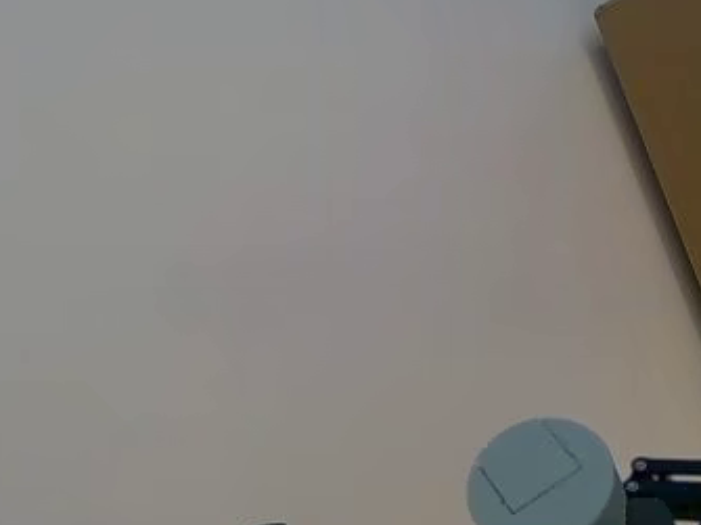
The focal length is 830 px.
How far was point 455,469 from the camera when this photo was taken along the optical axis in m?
0.576

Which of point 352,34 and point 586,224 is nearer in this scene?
point 352,34

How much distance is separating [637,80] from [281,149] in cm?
44.9

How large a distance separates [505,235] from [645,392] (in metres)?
0.228

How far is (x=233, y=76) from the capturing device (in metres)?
0.532

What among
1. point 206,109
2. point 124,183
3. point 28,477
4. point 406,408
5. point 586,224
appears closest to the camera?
point 28,477

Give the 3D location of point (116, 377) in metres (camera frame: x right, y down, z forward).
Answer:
(-0.120, 0.060, 0.438)

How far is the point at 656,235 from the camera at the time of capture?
85.8cm

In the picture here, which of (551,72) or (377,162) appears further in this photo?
(551,72)

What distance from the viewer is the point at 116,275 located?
17.81 inches

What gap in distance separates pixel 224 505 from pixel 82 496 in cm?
7.9

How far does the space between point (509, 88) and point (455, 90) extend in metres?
0.080

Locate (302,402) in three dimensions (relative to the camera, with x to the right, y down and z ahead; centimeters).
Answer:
(-2.9, 8.6, 50.8)

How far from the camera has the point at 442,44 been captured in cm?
68.0

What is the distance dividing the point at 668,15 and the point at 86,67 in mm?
567

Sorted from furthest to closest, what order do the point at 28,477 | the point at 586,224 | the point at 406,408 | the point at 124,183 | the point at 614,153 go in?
the point at 614,153, the point at 586,224, the point at 406,408, the point at 124,183, the point at 28,477

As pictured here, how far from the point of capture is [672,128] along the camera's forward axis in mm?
813

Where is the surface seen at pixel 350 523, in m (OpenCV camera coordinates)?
(0.001, 0.161, 0.507)

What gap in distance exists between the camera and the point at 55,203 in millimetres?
440

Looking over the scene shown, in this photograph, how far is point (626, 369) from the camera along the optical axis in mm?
755

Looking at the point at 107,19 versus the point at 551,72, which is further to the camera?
the point at 551,72

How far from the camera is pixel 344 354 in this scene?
1.772 feet
